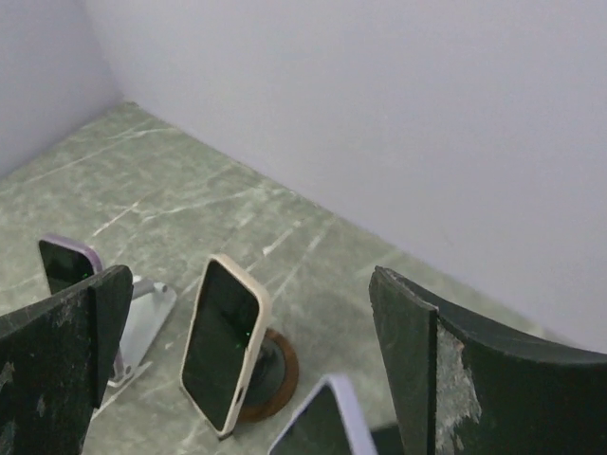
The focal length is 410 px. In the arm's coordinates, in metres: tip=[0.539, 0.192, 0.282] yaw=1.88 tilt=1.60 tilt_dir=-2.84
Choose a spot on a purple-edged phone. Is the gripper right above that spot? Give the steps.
Purple-edged phone: at (327, 430)
Where the gripper would land: (298, 419)
Gap right in the image ≈ 0.019 m
Gap up in the image ≈ -0.016 m
Image right, in the arm's axes = (cos(yaw), sin(yaw)) = (cos(1.88), sin(1.88)) = (-0.304, 0.953)
Image up, in the arm's axes = (-sin(yaw), cos(yaw)) = (-0.953, -0.304)
Move = gap right · image right + gap up · image up = 0.019 · (-0.304, 0.953) + (-0.016) · (-0.953, -0.304) = (0.009, 0.023) m
Goal = tip + move = (0.539, 0.192) + (0.009, 0.023) = (0.548, 0.215) m
Distance to move = √(0.009² + 0.023²) = 0.025 m
Lined up (within 0.02 m)? 0.025 ≥ 0.02, so no
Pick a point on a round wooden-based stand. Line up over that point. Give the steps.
Round wooden-based stand: at (274, 378)
Where the gripper would land: (298, 419)
Gap right in the image ≈ -0.030 m
Gap up in the image ≈ 0.066 m
Image right, in the arm's axes = (cos(yaw), sin(yaw)) = (cos(1.88), sin(1.88)) = (-0.304, 0.953)
Image up, in the arm's axes = (-sin(yaw), cos(yaw)) = (-0.953, -0.304)
Move = gap right · image right + gap up · image up = -0.030 · (-0.304, 0.953) + 0.066 · (-0.953, -0.304) = (-0.054, -0.049) m
Goal = tip + move = (0.539, 0.192) + (-0.054, -0.049) = (0.485, 0.143) m
Distance to move = √((-0.054)² + (-0.049)²) = 0.073 m
Lined up already (within 0.02 m)? 0.073 ≥ 0.02, so no
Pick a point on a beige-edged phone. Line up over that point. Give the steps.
Beige-edged phone: at (232, 302)
Where the gripper would land: (298, 419)
Gap right in the image ≈ -0.046 m
Gap up in the image ≈ 0.085 m
Image right, in the arm's axes = (cos(yaw), sin(yaw)) = (cos(1.88), sin(1.88)) = (-0.304, 0.953)
Image up, in the arm's axes = (-sin(yaw), cos(yaw)) = (-0.953, -0.304)
Move = gap right · image right + gap up · image up = -0.046 · (-0.304, 0.953) + 0.085 · (-0.953, -0.304) = (-0.067, -0.070) m
Goal = tip + move = (0.539, 0.192) + (-0.067, -0.070) = (0.472, 0.122) m
Distance to move = √((-0.067)² + (-0.070)²) = 0.097 m
Lined up already (within 0.02 m)? 0.097 ≥ 0.02, so no
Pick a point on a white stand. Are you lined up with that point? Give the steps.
White stand: at (151, 303)
Where the gripper would land: (298, 419)
Gap right in the image ≈ -0.175 m
Gap up in the image ≈ 0.165 m
Image right, in the arm's axes = (cos(yaw), sin(yaw)) = (cos(1.88), sin(1.88)) = (-0.304, 0.953)
Image up, in the arm's axes = (-sin(yaw), cos(yaw)) = (-0.953, -0.304)
Move = gap right · image right + gap up · image up = -0.175 · (-0.304, 0.953) + 0.165 · (-0.953, -0.304) = (-0.104, -0.217) m
Goal = tip + move = (0.539, 0.192) + (-0.104, -0.217) = (0.435, -0.025) m
Distance to move = √((-0.104)² + (-0.217)²) = 0.241 m
Lined up (within 0.02 m)? 0.241 ≥ 0.02, so no
